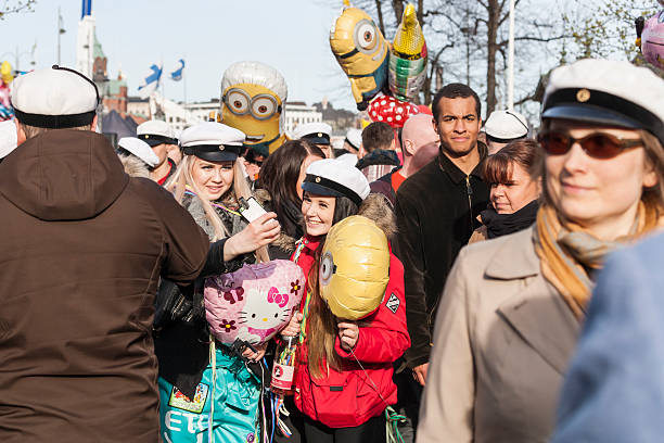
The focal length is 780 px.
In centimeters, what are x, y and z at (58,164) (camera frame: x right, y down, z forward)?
(-92, -19, 260)

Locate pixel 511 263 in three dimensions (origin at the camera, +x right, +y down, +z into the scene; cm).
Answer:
(43, 10, 188)

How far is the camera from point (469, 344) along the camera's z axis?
6.37 feet

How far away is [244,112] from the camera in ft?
26.7

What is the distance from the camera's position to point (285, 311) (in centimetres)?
388

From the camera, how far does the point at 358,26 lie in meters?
10.1

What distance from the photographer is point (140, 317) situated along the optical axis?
106 inches

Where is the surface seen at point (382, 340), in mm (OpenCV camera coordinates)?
(268, 631, 4129)

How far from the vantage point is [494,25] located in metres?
20.6

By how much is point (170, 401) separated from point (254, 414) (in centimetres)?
45

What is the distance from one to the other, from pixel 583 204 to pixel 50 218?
1.68m

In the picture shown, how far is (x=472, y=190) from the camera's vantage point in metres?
4.89

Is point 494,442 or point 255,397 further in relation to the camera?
point 255,397

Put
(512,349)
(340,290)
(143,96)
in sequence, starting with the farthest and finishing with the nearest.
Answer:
(143,96), (340,290), (512,349)

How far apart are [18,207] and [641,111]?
75.6 inches

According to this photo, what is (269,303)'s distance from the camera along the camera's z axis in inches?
150

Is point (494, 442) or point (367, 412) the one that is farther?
point (367, 412)

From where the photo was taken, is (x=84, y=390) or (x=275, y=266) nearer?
(x=84, y=390)

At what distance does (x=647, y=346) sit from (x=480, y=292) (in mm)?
1158

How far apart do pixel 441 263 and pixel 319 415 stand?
1256 mm

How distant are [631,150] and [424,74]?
9075 mm

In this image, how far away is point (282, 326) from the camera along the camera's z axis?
3975mm

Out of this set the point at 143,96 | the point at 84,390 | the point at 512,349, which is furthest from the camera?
the point at 143,96
